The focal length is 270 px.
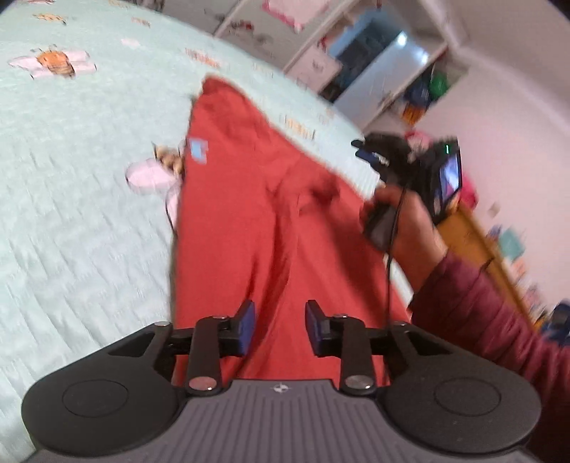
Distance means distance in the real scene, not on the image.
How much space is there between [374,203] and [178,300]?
0.909 ft

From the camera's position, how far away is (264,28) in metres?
1.641

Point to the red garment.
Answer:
(249, 199)

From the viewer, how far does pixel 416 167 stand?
12.05 inches

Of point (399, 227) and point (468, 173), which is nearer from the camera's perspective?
point (399, 227)

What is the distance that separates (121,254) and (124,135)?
13.3cm

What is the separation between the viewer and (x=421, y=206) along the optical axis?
28.8 cm

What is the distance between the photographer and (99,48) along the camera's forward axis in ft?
0.912

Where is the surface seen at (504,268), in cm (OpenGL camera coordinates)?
(140.1, -16.5, -121.2)

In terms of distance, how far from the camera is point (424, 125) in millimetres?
2290

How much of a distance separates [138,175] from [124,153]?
0.100 feet

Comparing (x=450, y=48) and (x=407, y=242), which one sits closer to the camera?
(x=407, y=242)

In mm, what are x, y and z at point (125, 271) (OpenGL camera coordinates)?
(-88, -16, -132)

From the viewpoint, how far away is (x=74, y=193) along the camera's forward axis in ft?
0.442

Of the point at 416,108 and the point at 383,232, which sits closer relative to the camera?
the point at 383,232

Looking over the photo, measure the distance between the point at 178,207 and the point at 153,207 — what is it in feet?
0.071

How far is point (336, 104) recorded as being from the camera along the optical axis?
10.406 ft

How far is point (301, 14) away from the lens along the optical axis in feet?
5.224
